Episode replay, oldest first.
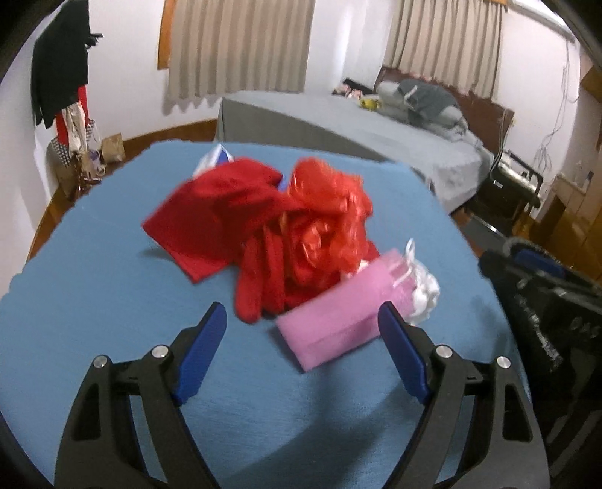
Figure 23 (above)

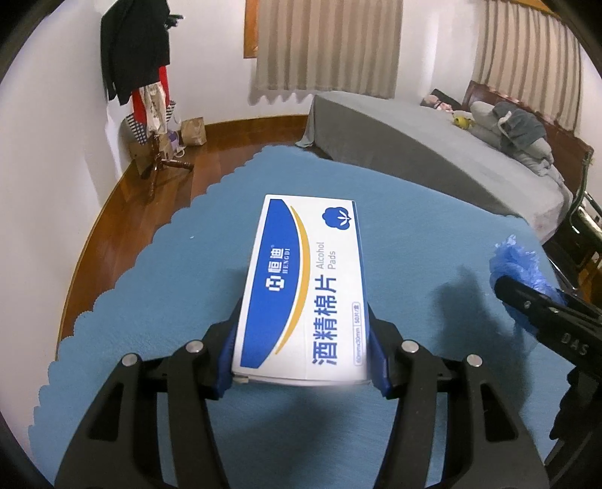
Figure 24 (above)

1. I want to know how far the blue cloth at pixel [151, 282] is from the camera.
About 19.0 centimeters from the camera.
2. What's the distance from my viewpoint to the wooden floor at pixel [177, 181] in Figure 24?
I'd say 134.9 centimeters.
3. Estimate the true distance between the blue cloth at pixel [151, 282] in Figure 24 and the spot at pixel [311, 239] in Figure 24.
Around 17.5 centimeters, point to point.
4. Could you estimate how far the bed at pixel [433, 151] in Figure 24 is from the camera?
75.8 centimeters.
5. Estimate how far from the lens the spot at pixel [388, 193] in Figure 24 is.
I'd say 31.9 centimeters.
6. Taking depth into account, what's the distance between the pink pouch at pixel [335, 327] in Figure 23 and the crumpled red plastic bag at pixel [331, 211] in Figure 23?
Approximately 7.0 centimeters.
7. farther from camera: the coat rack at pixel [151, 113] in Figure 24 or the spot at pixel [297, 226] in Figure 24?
Probably the coat rack at pixel [151, 113] in Figure 24.
